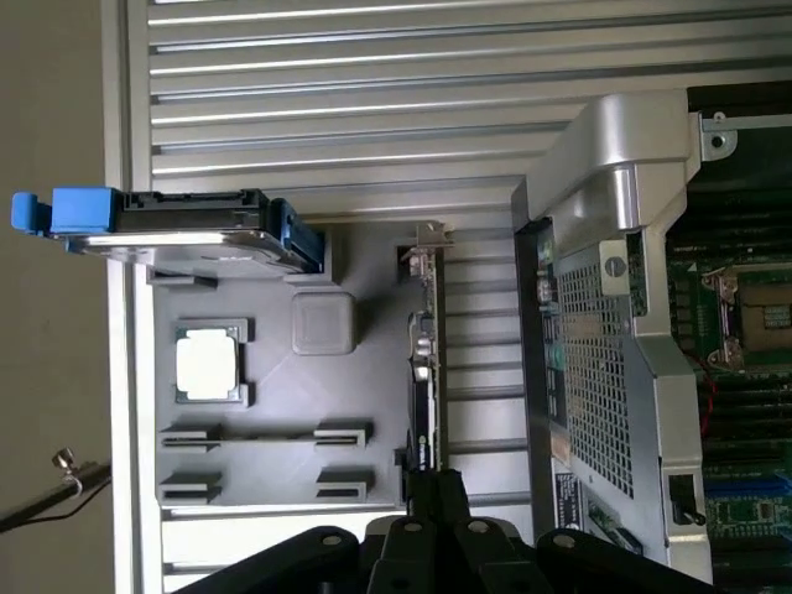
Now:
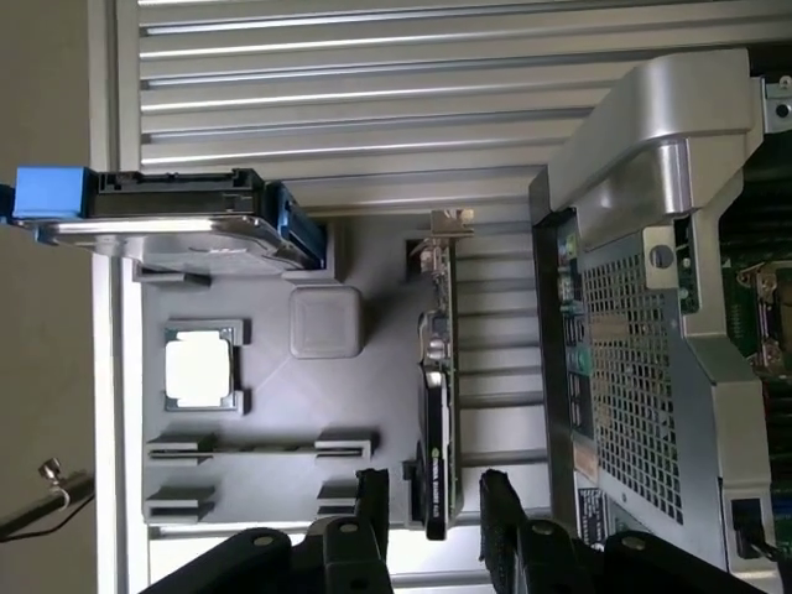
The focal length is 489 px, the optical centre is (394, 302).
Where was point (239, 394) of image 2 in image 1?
[244, 387]
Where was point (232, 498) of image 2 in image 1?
[237, 482]
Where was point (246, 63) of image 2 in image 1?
[250, 80]
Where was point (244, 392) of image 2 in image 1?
[249, 386]
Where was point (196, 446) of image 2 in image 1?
[205, 434]
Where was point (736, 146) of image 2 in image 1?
[678, 172]
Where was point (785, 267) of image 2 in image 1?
[745, 271]
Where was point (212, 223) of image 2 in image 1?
[223, 236]
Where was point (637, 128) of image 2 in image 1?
[594, 155]
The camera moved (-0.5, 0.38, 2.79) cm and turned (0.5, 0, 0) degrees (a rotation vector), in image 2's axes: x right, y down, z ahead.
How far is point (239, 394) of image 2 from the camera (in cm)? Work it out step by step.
Match in image 1: (244, 387)
Lens distortion: small
With the camera's turn undone = (244, 387) rotated by (-0.5, 0, 0) degrees = (244, 391)
Disparity in x = 244 - 239 = 5 px, too small to triangulate
Estimated depth ~ 32.3 cm
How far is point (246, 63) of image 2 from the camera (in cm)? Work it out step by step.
Match in image 1: (250, 80)
Lens distortion: small
With the camera's turn undone = (250, 80) rotated by (-0.5, 0, 0) degrees = (251, 85)
Disparity in y = 85 - 63 = 22 px
Pixels from centre = 85 - 302 = -217 px
Depth = (focal length * move down - pixels from centre * move ahead) / disparity = (489 * 0.38 - (-217) * 2.79) / 22 = (185.82 - (-605.43)) / 22 = 791.25 / 22 = 36.0 cm
